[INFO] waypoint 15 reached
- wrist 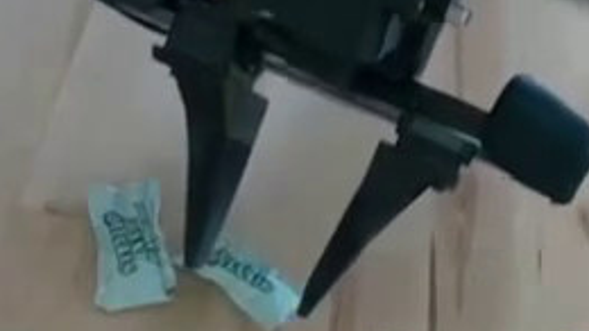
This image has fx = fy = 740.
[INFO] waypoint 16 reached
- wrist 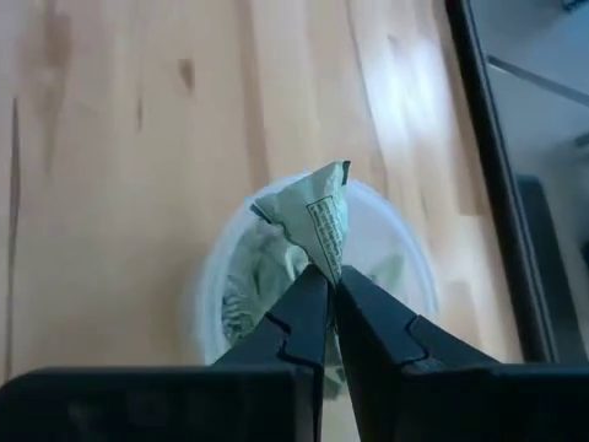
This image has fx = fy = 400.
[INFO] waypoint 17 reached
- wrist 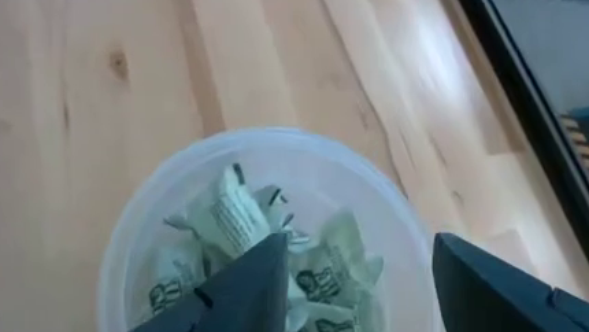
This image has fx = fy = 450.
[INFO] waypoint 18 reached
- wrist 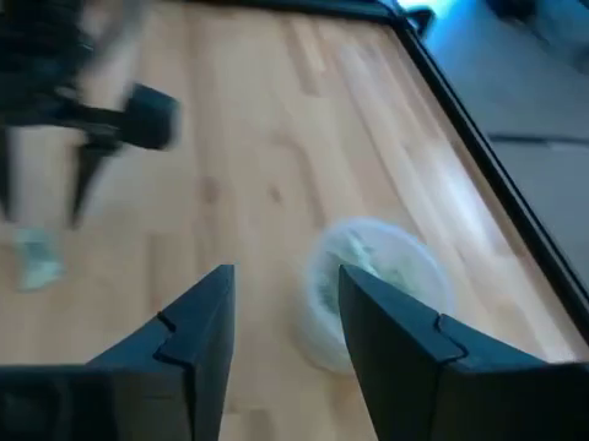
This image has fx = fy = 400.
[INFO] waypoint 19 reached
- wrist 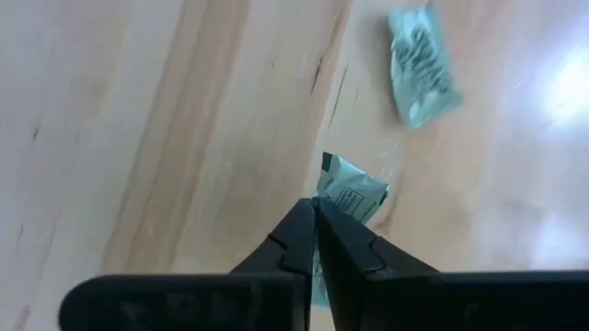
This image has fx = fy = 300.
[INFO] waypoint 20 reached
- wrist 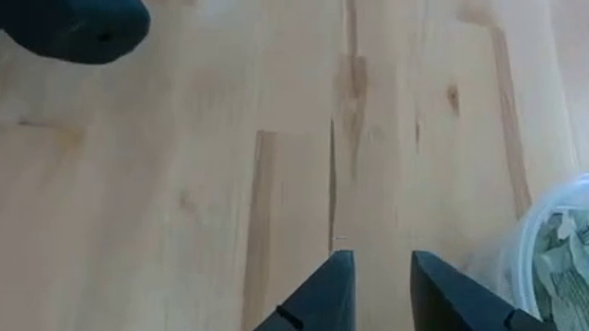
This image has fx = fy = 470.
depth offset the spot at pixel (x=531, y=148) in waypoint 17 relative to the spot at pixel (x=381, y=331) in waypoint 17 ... 0.185 m
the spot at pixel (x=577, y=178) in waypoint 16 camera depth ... 2.388 m
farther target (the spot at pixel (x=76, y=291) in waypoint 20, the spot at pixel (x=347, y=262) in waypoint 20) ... the spot at pixel (x=76, y=291) in waypoint 20
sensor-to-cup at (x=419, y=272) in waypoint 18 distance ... 0.300 m
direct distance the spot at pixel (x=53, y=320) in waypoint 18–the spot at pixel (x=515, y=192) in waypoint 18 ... 0.494 m
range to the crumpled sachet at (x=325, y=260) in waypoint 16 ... 0.101 m
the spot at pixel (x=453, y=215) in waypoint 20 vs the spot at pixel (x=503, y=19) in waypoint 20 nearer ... the spot at pixel (x=453, y=215) in waypoint 20
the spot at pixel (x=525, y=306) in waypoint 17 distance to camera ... 0.066 m
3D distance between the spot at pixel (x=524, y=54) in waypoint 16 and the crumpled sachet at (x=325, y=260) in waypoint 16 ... 2.952 m
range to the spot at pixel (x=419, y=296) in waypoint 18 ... 0.292 m
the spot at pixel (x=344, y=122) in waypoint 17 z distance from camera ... 0.276 m
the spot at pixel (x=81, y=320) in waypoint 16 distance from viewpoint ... 0.179 m
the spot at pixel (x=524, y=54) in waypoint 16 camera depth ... 2.455 m
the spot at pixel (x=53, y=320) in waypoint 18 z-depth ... 0.280 m
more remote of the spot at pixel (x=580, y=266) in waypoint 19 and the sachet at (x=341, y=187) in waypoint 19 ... the spot at pixel (x=580, y=266) in waypoint 19
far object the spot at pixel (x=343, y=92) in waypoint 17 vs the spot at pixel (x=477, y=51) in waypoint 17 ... the spot at pixel (x=477, y=51) in waypoint 17
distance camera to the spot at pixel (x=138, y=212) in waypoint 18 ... 0.353 m
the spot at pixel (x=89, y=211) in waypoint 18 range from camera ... 0.339 m
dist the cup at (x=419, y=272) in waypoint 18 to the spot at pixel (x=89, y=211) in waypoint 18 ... 0.278 m
